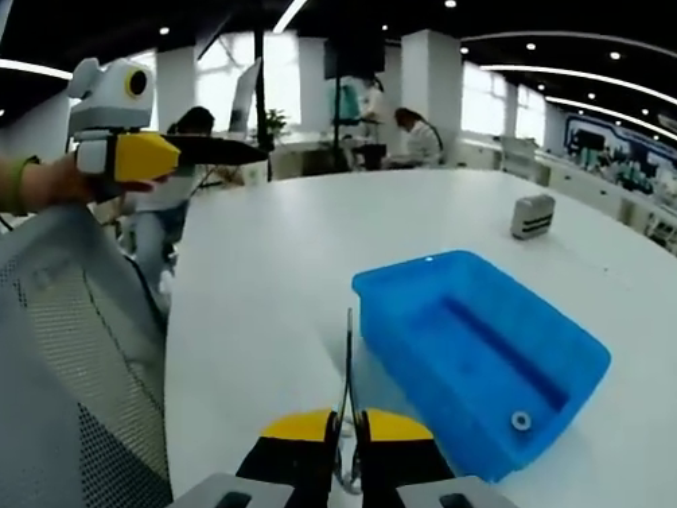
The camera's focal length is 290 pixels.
(1) In terms of distance to the camera, which is greater: the spot at (193, 254) or the spot at (271, 293)? Answer in JSON.
Solution: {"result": "spot at (193, 254)"}
(2) camera distance: the spot at (479, 442) less than the spot at (458, 165)? Answer in JSON.
Solution: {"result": true}
(3) Give me the range from the camera to the spot at (497, 383). Give it in cm. Answer in JSON.
Solution: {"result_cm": 16.5}
